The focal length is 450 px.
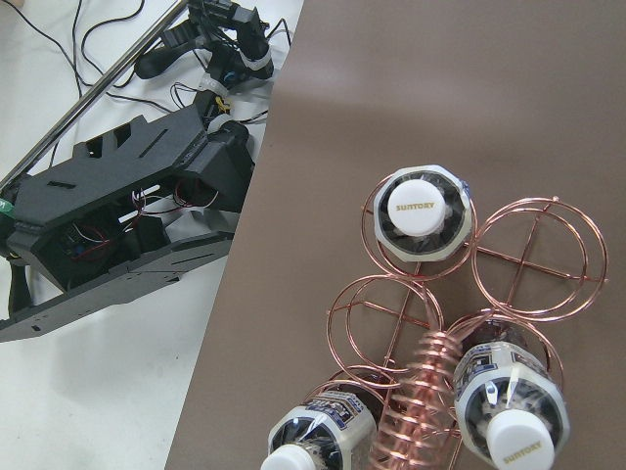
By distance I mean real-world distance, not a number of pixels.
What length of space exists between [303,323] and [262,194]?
152 millimetres

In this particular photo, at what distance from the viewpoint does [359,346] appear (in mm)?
471

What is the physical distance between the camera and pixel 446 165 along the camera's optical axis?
1.490 ft

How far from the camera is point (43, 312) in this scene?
57.2cm

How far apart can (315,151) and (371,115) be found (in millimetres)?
71

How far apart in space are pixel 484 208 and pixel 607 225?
10.5 cm

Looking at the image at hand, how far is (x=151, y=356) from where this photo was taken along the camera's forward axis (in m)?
0.66

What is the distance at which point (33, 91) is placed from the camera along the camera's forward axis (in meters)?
0.79

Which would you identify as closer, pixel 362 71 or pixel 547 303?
pixel 547 303

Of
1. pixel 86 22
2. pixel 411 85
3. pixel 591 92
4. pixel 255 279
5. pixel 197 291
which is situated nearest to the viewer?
pixel 591 92

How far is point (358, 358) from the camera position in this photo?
467 millimetres

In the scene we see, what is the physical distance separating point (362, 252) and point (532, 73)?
237 mm

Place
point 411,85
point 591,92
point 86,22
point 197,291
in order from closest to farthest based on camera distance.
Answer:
point 591,92 → point 411,85 → point 197,291 → point 86,22

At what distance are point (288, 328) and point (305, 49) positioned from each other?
12.26 inches

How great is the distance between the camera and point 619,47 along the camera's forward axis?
0.41m

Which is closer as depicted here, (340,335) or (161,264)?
(340,335)

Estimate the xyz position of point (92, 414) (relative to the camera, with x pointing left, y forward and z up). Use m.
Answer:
(0.333, 0.683, -0.266)

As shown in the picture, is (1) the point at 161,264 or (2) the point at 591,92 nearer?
(2) the point at 591,92

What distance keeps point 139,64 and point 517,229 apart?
0.57m

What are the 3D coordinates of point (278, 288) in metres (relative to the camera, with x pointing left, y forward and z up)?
(0.039, 0.505, -0.056)

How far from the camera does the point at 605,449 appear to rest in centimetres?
39.7

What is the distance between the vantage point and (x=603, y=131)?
1.348 ft

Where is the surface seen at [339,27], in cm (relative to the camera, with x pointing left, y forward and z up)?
(-2.9, 49.9, 23.0)
